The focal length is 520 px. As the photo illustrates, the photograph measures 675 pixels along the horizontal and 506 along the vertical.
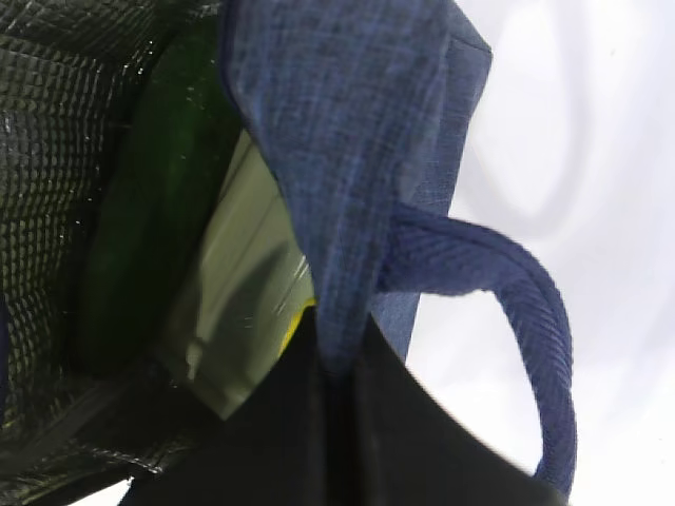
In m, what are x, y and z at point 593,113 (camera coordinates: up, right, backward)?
(0.067, 0.142, -0.292)

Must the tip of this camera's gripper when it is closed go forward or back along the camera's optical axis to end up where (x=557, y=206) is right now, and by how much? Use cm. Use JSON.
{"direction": "forward", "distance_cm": 17.3}

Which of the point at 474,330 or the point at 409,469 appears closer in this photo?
the point at 409,469

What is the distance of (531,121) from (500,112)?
1.8cm

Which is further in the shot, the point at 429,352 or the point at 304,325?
the point at 429,352

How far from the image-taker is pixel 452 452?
66 mm

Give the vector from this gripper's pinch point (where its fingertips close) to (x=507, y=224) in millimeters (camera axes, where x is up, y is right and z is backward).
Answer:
(31, 98, -177)

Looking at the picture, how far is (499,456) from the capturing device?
6.6cm

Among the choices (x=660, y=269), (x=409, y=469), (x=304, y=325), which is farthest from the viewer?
(x=660, y=269)

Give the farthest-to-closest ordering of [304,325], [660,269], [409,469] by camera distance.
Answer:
[660,269] → [304,325] → [409,469]

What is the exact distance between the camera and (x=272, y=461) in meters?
0.064

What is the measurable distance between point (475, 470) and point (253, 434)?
2.9 cm

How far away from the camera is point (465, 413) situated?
0.304 meters

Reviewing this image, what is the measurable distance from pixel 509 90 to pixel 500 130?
23mm

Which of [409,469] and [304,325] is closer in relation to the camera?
[409,469]

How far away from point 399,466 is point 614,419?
284mm

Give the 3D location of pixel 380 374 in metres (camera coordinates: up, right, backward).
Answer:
(-0.024, 0.007, -0.087)

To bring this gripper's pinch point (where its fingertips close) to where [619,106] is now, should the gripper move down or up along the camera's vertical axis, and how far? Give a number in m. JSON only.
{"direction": "up", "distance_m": 0.096}

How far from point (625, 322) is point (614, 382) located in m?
0.034

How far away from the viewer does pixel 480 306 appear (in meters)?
0.301

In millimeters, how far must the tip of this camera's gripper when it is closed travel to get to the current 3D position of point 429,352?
197

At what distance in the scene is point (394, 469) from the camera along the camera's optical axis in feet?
0.203

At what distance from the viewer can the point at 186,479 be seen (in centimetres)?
6.0

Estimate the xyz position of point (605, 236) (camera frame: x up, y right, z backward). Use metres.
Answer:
(-0.002, 0.149, -0.291)

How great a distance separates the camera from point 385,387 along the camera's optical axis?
84 millimetres

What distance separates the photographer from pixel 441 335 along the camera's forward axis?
0.997 feet

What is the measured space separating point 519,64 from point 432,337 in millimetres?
165
